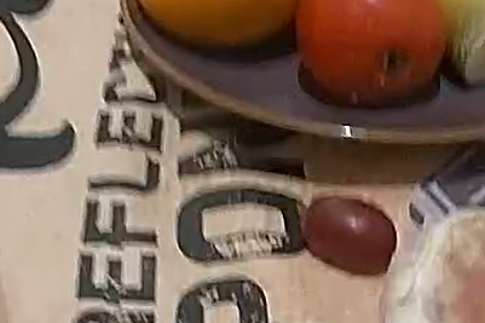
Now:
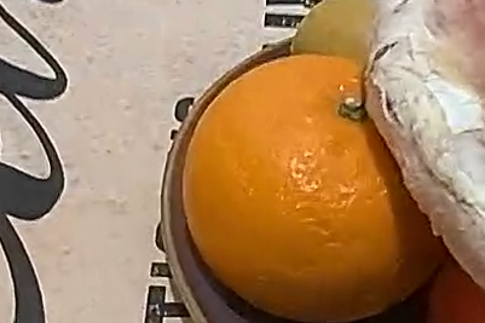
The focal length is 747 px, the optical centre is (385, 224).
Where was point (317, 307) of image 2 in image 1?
[219, 25]
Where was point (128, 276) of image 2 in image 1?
[99, 44]
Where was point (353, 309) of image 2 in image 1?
[252, 22]
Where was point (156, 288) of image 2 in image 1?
[118, 47]
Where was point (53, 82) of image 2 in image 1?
out of view
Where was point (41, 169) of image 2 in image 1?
out of view
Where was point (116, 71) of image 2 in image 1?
out of view
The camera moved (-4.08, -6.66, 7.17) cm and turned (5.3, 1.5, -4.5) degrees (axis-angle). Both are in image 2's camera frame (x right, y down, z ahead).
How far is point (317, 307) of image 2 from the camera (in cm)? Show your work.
Same point in image 1: (219, 25)
Lens distortion: too large to triangulate
Depth ≈ 16.7 cm
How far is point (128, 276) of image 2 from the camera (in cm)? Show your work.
Same point in image 1: (99, 44)
Lens distortion: too large to triangulate
Depth ≈ 19.1 cm
